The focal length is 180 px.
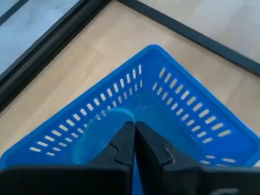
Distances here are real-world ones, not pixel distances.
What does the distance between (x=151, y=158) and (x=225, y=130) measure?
0.313 ft

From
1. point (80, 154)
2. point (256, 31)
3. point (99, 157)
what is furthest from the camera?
point (256, 31)

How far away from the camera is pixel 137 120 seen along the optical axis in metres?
0.185

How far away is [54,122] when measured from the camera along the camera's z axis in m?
0.130

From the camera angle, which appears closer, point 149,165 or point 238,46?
point 149,165

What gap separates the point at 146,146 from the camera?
0.249 feet

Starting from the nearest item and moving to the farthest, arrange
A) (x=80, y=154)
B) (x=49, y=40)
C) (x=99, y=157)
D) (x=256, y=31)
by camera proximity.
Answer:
1. (x=99, y=157)
2. (x=80, y=154)
3. (x=49, y=40)
4. (x=256, y=31)

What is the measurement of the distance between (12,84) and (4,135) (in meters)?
0.057

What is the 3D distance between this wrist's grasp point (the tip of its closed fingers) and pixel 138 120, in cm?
7.6

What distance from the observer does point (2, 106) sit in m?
0.186

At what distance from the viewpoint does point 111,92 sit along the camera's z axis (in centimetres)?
15.8

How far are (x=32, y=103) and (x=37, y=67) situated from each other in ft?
0.141

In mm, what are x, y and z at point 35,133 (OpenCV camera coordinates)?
(-70, 27, 125)

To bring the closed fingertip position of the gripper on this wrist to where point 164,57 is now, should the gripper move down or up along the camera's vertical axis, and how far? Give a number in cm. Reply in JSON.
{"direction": "up", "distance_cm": 5.3}

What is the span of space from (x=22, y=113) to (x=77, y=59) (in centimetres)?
8.9

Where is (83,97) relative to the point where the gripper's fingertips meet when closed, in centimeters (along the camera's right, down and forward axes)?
(-3.8, -2.0, 2.6)

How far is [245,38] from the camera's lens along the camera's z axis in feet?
0.728

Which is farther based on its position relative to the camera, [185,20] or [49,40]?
[185,20]

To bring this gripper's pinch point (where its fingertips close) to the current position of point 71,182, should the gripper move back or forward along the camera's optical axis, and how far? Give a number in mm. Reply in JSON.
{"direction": "back", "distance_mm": 76}

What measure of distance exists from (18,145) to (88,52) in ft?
0.441

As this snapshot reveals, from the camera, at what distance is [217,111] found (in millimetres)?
137

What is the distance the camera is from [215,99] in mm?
135

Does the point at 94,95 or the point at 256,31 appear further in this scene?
the point at 256,31

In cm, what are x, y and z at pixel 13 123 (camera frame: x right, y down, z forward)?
(-13.0, 2.9, 18.4)

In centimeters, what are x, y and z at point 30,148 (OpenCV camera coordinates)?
(-7.8, 4.0, 13.0)

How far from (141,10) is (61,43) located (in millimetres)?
114

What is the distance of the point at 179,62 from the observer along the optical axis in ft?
0.693
